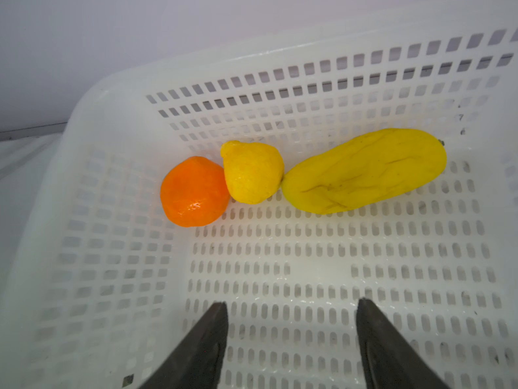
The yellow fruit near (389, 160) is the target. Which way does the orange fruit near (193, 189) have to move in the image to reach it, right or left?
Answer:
right
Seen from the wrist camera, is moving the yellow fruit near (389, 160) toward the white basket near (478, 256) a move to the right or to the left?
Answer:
right
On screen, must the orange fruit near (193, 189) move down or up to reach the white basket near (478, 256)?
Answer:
down
